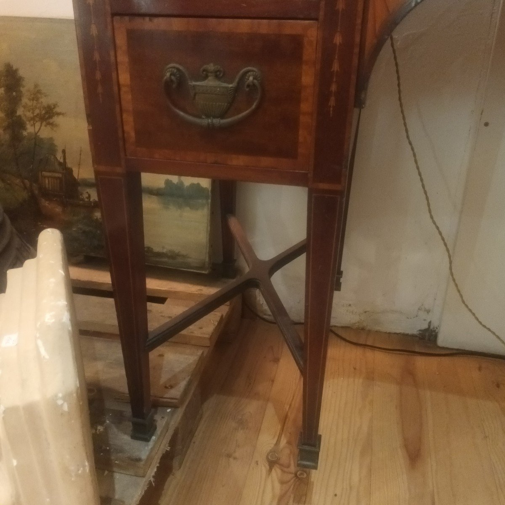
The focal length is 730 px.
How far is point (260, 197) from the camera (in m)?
1.470
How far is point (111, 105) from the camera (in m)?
0.971
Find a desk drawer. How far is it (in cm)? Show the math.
Position in the image: (206, 93)
Edges: (118, 75), (312, 102)
Size in the image = √((312 − 118)² + (102 − 75)²) = 196 px
True size ≈ 25.2 cm
Depth = focal length × true size ÷ size in the image = 730 × 25.2 ÷ 196 = 93.9 cm
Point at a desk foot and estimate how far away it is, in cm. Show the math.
Position in the image: (308, 455)
Edges: (307, 469), (318, 434)
Size in the image = √((318 − 307)² + (469 − 434)²) = 37 px
True size ≈ 5.7 cm
Depth = focal length × true size ÷ size in the image = 730 × 5.7 ÷ 37 = 112.5 cm
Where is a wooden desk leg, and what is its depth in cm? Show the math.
Position in the image: (318, 312)
Edges: (308, 466), (326, 193)
Size in the image = √((326 − 308)² + (466 − 193)²) = 274 px
True size ≈ 38.9 cm
Depth = focal length × true size ÷ size in the image = 730 × 38.9 ÷ 274 = 103.6 cm
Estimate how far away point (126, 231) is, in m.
1.035
